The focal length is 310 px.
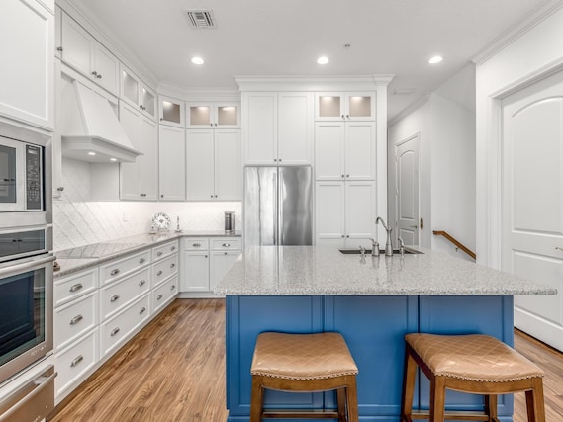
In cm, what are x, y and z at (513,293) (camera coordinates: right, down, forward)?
(102, 36, 142)

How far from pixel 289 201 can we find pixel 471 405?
2.74 m

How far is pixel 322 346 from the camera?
4.82 ft

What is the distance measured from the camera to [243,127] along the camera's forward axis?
4176 millimetres

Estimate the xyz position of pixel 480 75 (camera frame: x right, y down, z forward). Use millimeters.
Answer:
(2275, -1553, 3664)

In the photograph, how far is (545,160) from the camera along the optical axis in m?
2.86

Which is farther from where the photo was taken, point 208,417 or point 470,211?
point 470,211

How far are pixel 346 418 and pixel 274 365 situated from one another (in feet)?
2.02

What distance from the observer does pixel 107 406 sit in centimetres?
201

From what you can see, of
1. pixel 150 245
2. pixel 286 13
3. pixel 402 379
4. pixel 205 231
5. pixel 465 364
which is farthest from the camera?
pixel 205 231

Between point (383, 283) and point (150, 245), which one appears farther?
point (150, 245)

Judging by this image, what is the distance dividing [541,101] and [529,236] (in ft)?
4.08

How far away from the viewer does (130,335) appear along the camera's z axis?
2929 millimetres

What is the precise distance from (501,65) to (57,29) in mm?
4089

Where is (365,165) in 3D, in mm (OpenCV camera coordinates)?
(1116, -606, 4220)

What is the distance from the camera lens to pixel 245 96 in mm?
4200

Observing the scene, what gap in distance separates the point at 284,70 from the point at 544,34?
2.56m

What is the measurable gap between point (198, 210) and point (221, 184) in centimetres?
61

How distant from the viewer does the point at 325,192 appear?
422 cm

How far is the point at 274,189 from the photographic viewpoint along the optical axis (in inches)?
158

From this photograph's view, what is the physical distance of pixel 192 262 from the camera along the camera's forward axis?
431 cm

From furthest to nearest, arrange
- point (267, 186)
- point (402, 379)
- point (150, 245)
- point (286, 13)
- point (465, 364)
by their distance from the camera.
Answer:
point (267, 186)
point (150, 245)
point (286, 13)
point (402, 379)
point (465, 364)

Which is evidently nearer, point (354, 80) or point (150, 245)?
point (150, 245)
